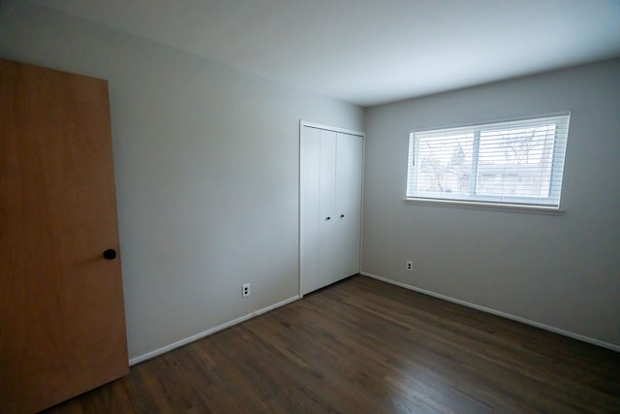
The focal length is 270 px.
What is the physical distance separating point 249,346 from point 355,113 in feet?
10.1

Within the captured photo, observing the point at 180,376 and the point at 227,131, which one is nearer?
the point at 180,376

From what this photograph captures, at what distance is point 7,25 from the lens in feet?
4.96

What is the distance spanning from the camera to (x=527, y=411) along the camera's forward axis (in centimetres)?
169

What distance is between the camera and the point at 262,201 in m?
2.79

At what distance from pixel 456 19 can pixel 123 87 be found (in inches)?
90.0

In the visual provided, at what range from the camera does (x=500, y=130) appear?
9.16 ft

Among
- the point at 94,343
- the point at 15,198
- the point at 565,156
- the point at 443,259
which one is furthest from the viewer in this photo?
the point at 443,259

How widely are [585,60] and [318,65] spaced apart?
222 centimetres

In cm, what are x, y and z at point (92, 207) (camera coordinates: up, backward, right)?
(0, -173, -141)

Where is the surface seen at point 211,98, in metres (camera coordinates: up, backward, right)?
(0.95, -2.34, -0.86)

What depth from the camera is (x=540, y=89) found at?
8.24 ft

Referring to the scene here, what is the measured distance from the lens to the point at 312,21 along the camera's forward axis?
5.64 ft

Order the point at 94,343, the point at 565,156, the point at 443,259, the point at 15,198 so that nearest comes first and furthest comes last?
the point at 15,198 < the point at 94,343 < the point at 565,156 < the point at 443,259

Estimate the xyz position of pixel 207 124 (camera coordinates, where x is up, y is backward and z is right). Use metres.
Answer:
(0.72, -2.33, -0.89)

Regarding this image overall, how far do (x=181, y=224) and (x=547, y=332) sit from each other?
11.6ft

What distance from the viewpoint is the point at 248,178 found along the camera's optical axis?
2.66 m

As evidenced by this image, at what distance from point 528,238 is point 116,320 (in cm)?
363

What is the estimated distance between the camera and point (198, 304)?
239cm

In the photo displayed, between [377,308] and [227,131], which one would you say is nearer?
[227,131]

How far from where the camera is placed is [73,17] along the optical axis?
5.57 feet

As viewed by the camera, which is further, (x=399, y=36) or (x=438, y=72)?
(x=438, y=72)

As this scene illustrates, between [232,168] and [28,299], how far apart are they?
160 centimetres
